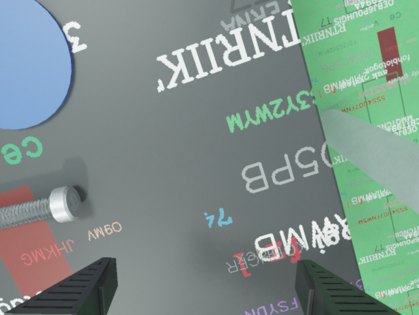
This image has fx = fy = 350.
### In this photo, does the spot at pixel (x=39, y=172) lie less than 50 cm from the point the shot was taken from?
Yes

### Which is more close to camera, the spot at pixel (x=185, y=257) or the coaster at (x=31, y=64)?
coaster at (x=31, y=64)

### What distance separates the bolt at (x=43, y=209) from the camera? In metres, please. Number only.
0.244

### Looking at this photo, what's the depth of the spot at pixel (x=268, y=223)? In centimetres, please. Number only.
26.6

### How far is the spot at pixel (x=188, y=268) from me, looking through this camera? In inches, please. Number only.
10.9

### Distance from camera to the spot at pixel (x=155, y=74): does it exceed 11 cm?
Yes

